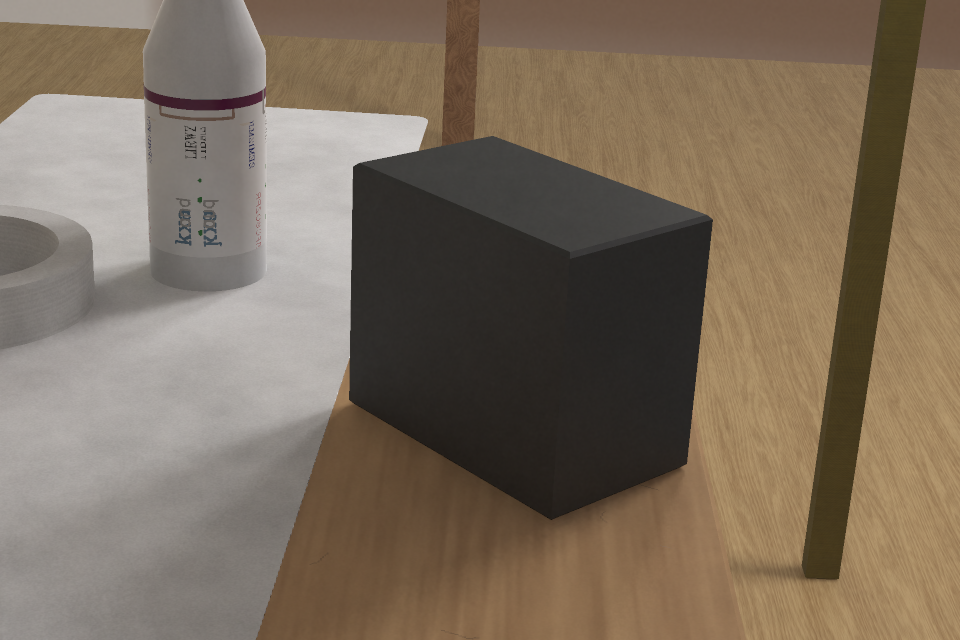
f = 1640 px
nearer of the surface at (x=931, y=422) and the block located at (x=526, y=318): The block located at (x=526, y=318)
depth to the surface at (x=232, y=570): 480 millimetres
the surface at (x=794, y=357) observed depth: 3018 millimetres
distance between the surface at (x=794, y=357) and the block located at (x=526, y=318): 2579 millimetres
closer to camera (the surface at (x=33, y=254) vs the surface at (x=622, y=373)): The surface at (x=622, y=373)
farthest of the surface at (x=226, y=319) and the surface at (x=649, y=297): The surface at (x=226, y=319)
